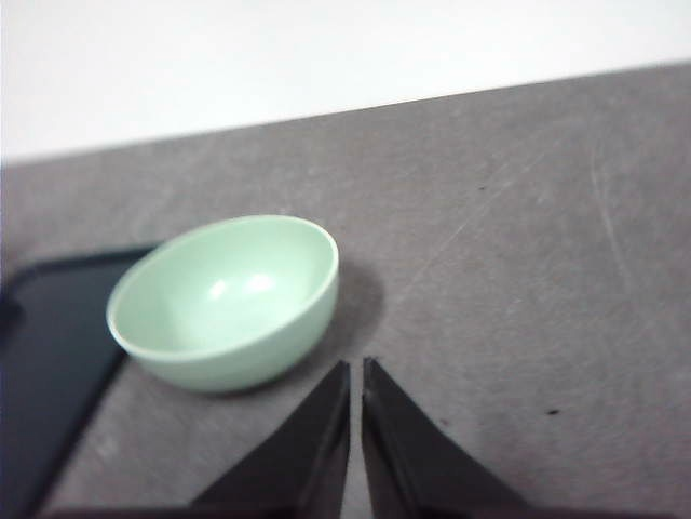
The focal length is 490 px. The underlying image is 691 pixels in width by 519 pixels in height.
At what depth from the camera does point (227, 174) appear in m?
0.58

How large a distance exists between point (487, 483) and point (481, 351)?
0.22 meters

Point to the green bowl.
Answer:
(222, 303)

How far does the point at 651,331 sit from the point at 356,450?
17.5 centimetres

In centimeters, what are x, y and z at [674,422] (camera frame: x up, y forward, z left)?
(-7.5, 22.6, -14.7)

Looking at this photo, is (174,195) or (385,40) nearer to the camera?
(174,195)

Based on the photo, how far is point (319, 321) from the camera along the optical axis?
0.888 feet

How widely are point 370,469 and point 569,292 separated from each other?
24.6 centimetres

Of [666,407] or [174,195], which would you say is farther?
[174,195]

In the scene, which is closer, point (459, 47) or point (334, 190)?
point (334, 190)

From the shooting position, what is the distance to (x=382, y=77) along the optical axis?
679mm

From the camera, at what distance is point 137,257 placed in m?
0.44

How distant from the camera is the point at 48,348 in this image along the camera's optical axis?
1.152ft

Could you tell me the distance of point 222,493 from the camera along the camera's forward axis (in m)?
0.07

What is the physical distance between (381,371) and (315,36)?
625 mm

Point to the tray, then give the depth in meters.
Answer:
(49, 346), 0.353 meters

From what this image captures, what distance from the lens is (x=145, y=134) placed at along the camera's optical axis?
737 mm

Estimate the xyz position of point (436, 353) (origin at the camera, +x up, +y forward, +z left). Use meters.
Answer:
(-0.056, 0.287, -0.048)

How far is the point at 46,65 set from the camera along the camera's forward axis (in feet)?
2.24
